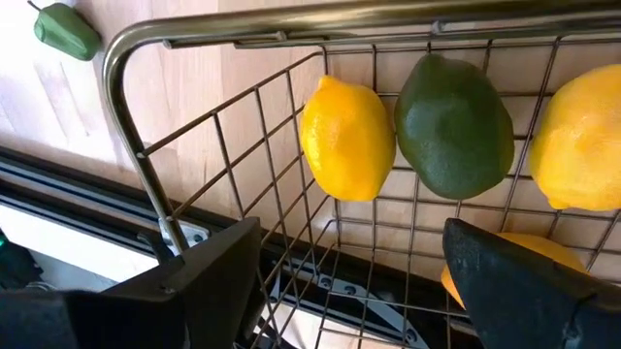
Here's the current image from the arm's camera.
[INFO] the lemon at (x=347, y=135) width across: 2.0 inches
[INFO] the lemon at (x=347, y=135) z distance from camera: 6.1 inches
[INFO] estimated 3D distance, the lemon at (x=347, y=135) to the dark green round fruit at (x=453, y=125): 1.9 inches
